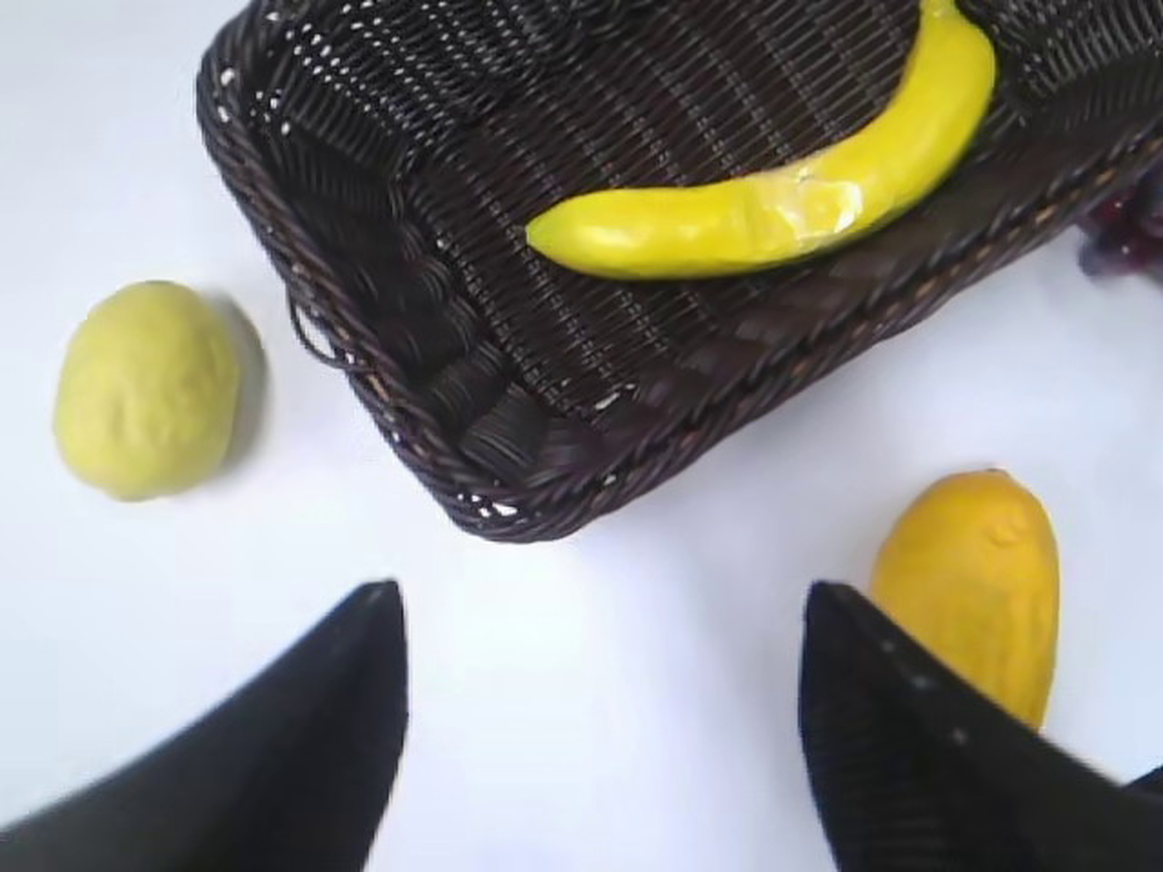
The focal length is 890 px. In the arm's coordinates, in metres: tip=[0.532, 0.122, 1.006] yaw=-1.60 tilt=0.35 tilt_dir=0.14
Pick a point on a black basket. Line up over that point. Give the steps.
Black basket: pixel (418, 344)
Going straight down, the gripper lands at: (625, 510)
Offset right in the picture ≈ -0.074 m
Offset up in the picture ≈ 0.052 m
Picture right, in the arm's axes = (cos(yaw), sin(yaw)) = (cos(-1.60), sin(-1.60)) = (-0.029, -1.000)
Picture up, in the arm's axes = (-sin(yaw), cos(yaw)) = (1.000, -0.029)
Move = offset right × picture right + offset up × picture up = -0.074 × (-0.029, -1.000) + 0.052 × (1.000, -0.029) = (0.054, 0.072) m
Goal = tip + move = (0.532, 0.122) + (0.054, 0.072) = (0.586, 0.194) m
Distance to move = √(0.054² + 0.072²) = 0.090 m
Lined up before moving (within 0.02 m)? 0.090 ≥ 0.02, so no
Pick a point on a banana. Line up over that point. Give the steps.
Banana: pixel (784, 193)
Going straight down, the gripper lands at: (625, 510)
Offset right in the picture ≈ 0.054 m
Offset up in the picture ≈ 0.108 m
Picture right, in the arm's axes = (cos(yaw), sin(yaw)) = (cos(-1.60), sin(-1.60)) = (-0.029, -1.000)
Picture up, in the arm's axes = (-sin(yaw), cos(yaw)) = (1.000, -0.029)
Move = offset right × picture right + offset up × picture up = 0.054 × (-0.029, -1.000) + 0.108 × (1.000, -0.029) = (0.106, -0.057) m
Goal = tip + move = (0.532, 0.122) + (0.106, -0.057) = (0.638, 0.065) m
Distance to move = √(0.106² + (-0.057)²) = 0.120 m
Lined up before moving (within 0.02 m)? 0.120 ≥ 0.02, so no
